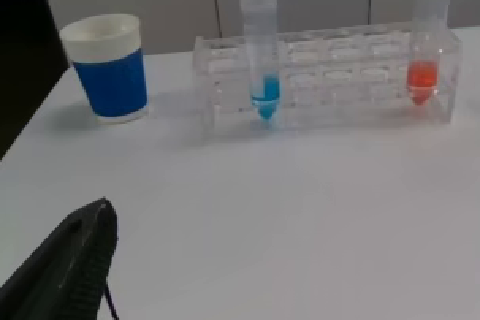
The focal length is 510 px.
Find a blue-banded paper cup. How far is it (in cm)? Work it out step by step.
Position in the image: (102, 40)
Edges: (98, 17), (110, 122)
Size in pixels = √((110 - 98)² + (122 - 17)²) = 106 px
True size ≈ 10.7 cm
Distance = focal length · true size / size in pixels = 510 · 10.7 / 106 = 51.5 cm
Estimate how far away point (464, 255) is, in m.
0.35
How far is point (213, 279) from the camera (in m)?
0.35
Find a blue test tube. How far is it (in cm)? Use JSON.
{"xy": [257, 0], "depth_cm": 43.5}
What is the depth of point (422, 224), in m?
0.38
